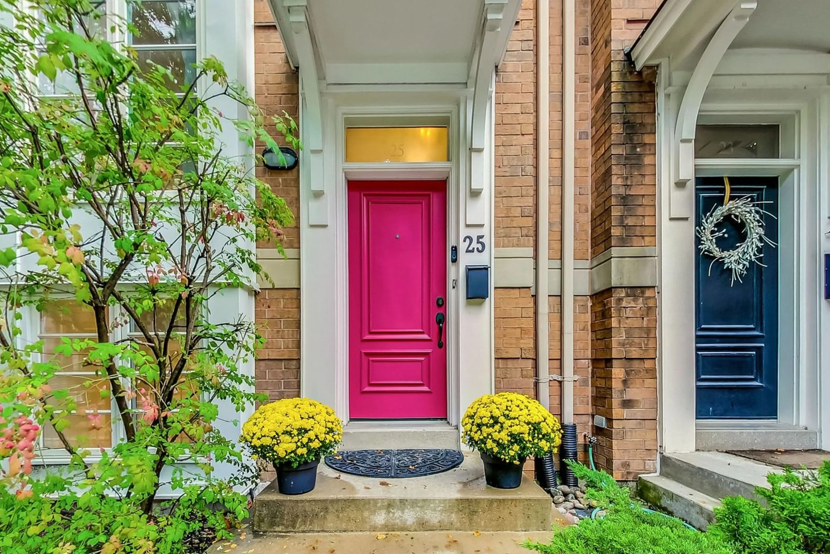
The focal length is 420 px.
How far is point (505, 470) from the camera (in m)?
2.490
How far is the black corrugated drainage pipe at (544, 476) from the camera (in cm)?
313.3
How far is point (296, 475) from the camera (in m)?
2.424
